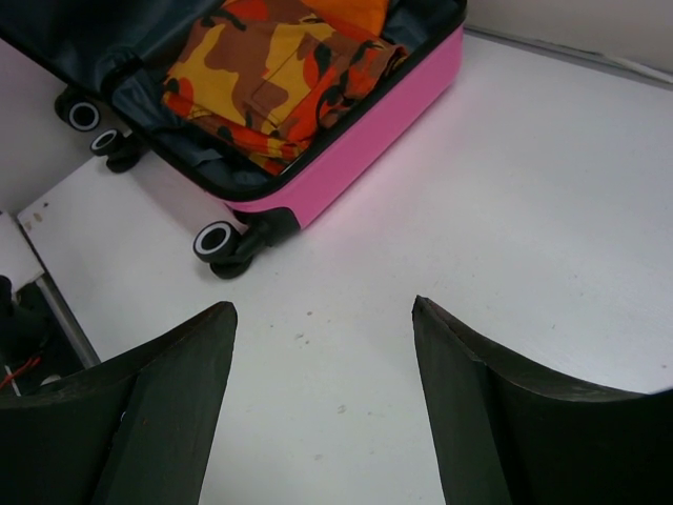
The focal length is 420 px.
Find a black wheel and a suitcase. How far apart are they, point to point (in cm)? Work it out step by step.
Black wheel: pixel (216, 242), depth ≈ 47.9 cm
Suitcase: pixel (110, 49), depth ≈ 64.2 cm
Difference across the image ≈ 37.4 cm
Depth difference = 64.2 - 47.9 = 16.3 cm
Straight-line distance = √(difference across the image² + depth difference²) = √(37.4² + 16.3²) = 40.8 cm
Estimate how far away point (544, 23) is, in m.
0.590
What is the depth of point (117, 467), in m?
0.070
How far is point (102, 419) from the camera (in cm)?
6.6
